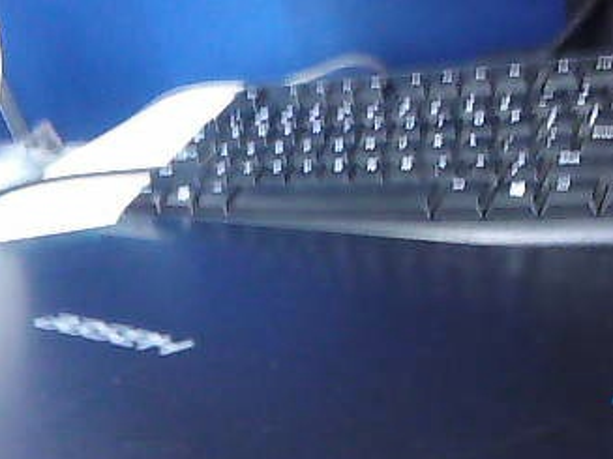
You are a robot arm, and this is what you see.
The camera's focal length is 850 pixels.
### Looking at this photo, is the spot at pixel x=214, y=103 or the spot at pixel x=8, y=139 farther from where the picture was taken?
the spot at pixel x=8, y=139

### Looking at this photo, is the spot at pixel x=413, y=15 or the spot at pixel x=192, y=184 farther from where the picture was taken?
the spot at pixel x=413, y=15

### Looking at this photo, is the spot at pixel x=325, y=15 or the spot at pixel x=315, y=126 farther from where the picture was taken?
the spot at pixel x=325, y=15

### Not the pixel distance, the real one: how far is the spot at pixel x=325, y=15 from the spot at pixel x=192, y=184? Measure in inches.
approximately 9.2 inches

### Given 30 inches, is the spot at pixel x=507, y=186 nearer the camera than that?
yes

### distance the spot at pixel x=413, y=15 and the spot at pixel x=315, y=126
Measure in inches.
approximately 6.9 inches

